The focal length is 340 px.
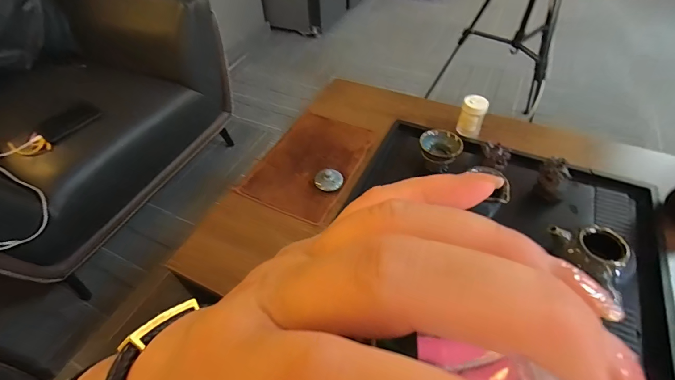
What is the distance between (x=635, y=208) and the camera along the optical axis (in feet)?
1.900

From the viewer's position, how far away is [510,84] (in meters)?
1.629

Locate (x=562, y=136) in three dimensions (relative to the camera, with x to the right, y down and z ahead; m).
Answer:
(0.464, -0.111, 0.699)

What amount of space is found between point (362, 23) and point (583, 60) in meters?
1.439

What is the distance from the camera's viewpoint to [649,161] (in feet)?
1.924

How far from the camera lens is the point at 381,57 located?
6.910ft

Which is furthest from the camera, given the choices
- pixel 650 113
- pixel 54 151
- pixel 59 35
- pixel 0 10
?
pixel 650 113

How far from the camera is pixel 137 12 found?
109.8 centimetres

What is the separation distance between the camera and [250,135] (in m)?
1.617

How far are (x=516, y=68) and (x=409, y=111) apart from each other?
3.670ft

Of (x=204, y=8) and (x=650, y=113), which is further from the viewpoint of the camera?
(x=650, y=113)

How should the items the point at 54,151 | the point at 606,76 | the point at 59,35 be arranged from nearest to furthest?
1. the point at 54,151
2. the point at 59,35
3. the point at 606,76

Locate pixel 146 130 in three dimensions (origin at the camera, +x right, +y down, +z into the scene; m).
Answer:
(-0.602, -0.186, 1.069)

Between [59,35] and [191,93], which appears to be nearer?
[191,93]

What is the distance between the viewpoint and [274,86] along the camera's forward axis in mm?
1905

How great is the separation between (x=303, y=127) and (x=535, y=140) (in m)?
0.502

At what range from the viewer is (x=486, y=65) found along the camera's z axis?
167.6cm

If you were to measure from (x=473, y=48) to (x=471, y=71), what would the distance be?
106mm

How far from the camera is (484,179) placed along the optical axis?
4.61 inches

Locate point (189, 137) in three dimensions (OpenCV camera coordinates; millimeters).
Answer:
(-551, -195, 1259)

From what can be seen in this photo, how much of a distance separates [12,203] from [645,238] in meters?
1.254

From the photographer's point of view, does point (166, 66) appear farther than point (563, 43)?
No

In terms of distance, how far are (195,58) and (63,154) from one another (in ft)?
1.699
